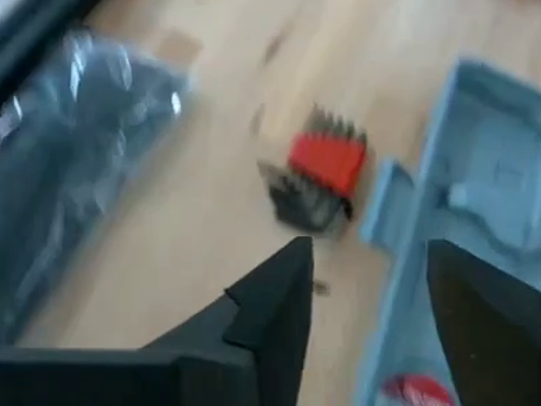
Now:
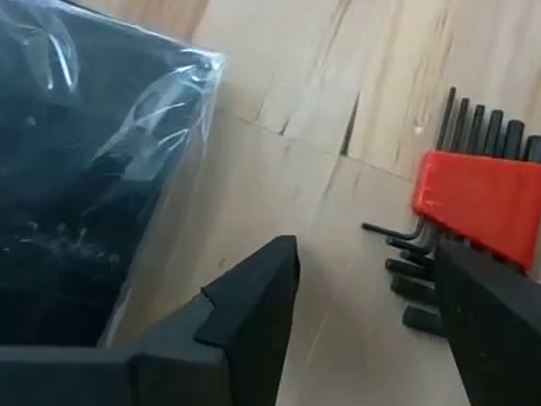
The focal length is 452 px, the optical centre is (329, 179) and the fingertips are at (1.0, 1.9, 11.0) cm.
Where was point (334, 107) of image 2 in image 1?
[254, 107]
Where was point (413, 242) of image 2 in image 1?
[285, 174]
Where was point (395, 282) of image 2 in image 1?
[272, 191]
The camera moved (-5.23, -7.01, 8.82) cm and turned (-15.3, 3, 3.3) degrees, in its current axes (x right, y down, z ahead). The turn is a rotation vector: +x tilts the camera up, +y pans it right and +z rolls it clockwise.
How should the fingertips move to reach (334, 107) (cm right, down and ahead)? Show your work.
Same point in image 1: (254, 107)
Lens distortion: small
Corrected for the turn = (254, 107) rotated by (15.3, -3, -3.3) degrees = (214, -21)
Shift in y = -21 - 107 = -128 px
Pixels from centre = -21 - 179 = -200 px
Depth = (focal length * move down - pixels from centre * move ahead) / shift = (452 * (-7.01) - (-200) * 8.82) / (-128) = (-3168.52 - (-1764)) / (-128) = -1404.52 / (-128) = 11.0 cm
Right of the camera = (x - centre x) * depth / focal length = (334 - 329) * 11.0 / 452 = 0.1 cm
Down from the camera = (y - centre y) * depth / focal length = (107 - 179) * 11.0 / 452 = -1.8 cm
Offset = (right, down, depth) - fingertips = (0.1, -1.8, 11.0) - (1.0, 1.9, 11.0) = (-0.9, -3.7, 0.0) cm
Between the fingers? no
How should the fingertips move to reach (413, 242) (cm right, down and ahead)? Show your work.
Same point in image 1: (285, 174)
Lens distortion: small
Corrected for the turn = (285, 174) rotated by (15.3, -3, -3.3) degrees = (255, 53)
Shift in y = 53 - 242 = -189 px
Pixels from centre = 53 - 179 = -126 px
Depth = (focal length * move down - pixels from centre * move ahead) / shift = (452 * (-7.01) - (-126) * 8.82) / (-189) = (-3168.52 - (-1111.32)) / (-189) = -2057.2 / (-189) = 10.9 cm
Right of the camera = (x - centre x) * depth / focal length = (413 - 329) * 10.9 / 452 = 2.0 cm
Down from the camera = (y - centre y) * depth / focal length = (242 - 179) * 10.9 / 452 = 1.5 cm
Offset = (right, down, depth) - fingertips = (2.0, 1.5, 10.9) - (1.0, 1.9, 11.0) = (1.0, -0.4, -0.1) cm
Between the fingers? yes
